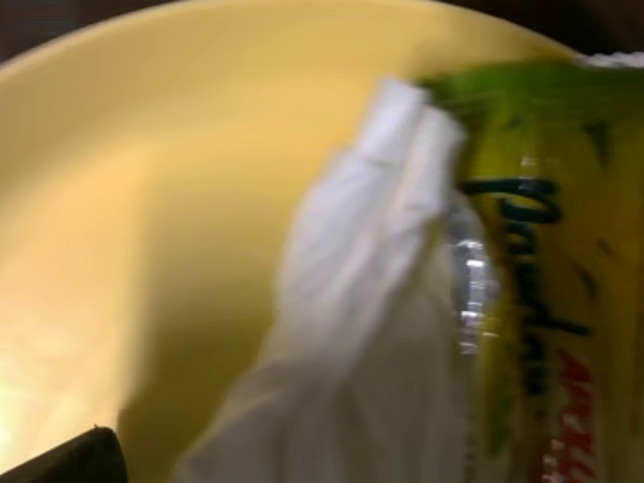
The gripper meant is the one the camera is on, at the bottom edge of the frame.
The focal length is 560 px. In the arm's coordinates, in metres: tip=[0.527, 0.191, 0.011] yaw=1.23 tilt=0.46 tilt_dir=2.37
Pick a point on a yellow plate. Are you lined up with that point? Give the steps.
Yellow plate: pixel (69, 210)
Spot straight below the gripper: (388, 480)
Error right in the picture ≈ -0.052 m
Error up in the picture ≈ 0.045 m
Picture right, in the arm's axes = (cos(yaw), sin(yaw)) = (cos(1.23), sin(1.23)) = (0.334, 0.942)
Picture up, in the arm's axes = (-sin(yaw), cos(yaw)) = (-0.942, 0.334)
Move = error right × picture right + error up × picture up = -0.052 × (0.334, 0.942) + 0.045 × (-0.942, 0.334) = (-0.060, -0.034) m
New position = tip + move = (0.527, 0.191) + (-0.060, -0.034) = (0.467, 0.157) m
Length of the move = √((-0.060)² + (-0.034)²) = 0.069 m
Lined up (within 0.02 m)? 0.069 ≥ 0.02, so no
